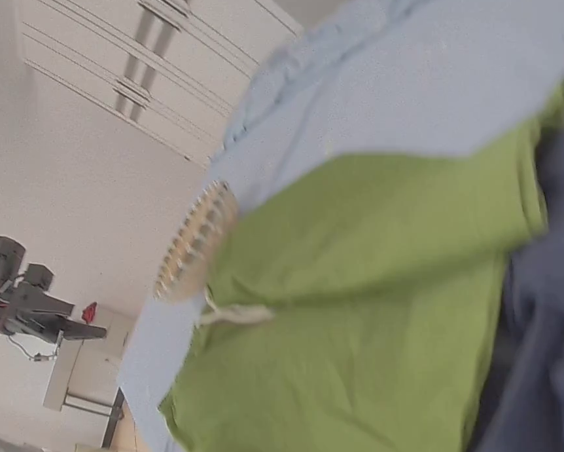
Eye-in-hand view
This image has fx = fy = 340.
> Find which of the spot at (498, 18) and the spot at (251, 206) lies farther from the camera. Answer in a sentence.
The spot at (251, 206) is deeper.
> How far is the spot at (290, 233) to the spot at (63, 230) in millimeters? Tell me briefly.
Around 3148 millimetres, point to point.
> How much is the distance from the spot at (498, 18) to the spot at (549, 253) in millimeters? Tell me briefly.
Looks like 395 millimetres.
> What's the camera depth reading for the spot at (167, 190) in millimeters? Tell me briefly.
Depth: 2844 millimetres.
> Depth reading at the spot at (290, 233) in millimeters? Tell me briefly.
Close to 378 millimetres.
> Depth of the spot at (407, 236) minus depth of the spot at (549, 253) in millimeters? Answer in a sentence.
The spot at (407, 236) is farther by 66 millimetres.
